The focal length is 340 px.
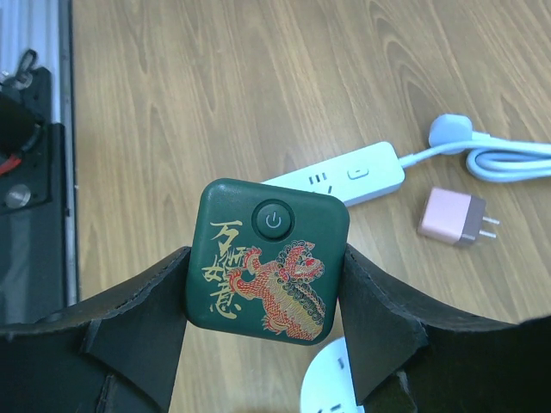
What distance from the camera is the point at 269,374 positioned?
0.978 feet

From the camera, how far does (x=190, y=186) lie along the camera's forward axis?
367 mm

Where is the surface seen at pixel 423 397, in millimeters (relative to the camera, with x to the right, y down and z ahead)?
(29, 37, 66)

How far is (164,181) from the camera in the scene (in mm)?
375

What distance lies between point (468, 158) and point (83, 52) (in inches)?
19.39

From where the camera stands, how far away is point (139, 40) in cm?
44.5

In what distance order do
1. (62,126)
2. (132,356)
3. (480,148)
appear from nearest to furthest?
(132,356) → (480,148) → (62,126)

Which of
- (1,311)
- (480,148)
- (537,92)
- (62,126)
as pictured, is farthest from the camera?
(62,126)

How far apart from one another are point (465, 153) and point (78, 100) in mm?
459

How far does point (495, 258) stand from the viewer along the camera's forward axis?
0.293 metres

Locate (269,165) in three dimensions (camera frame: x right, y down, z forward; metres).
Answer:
(-0.009, -0.046, 0.358)

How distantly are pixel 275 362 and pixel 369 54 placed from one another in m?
0.333

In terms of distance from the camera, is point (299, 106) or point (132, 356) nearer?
point (132, 356)

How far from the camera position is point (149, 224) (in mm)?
363

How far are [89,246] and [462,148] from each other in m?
0.390

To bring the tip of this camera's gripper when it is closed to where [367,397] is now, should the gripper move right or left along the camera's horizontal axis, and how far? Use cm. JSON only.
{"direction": "right", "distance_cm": 3.2}

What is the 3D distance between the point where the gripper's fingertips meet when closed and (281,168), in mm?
214

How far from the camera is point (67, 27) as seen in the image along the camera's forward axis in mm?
481

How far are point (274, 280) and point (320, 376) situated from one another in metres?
0.174

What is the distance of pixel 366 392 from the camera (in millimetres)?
101

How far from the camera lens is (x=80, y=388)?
0.211 feet

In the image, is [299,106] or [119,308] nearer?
[119,308]

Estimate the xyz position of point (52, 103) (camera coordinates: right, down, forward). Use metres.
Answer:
(-0.287, -0.134, 0.428)

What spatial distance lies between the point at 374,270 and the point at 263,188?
50 mm

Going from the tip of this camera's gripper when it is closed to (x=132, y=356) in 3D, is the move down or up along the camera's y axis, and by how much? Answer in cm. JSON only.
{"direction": "down", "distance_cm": 1.8}

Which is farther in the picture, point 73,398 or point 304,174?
point 304,174

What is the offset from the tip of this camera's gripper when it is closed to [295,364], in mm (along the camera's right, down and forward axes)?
(21, 117, 148)
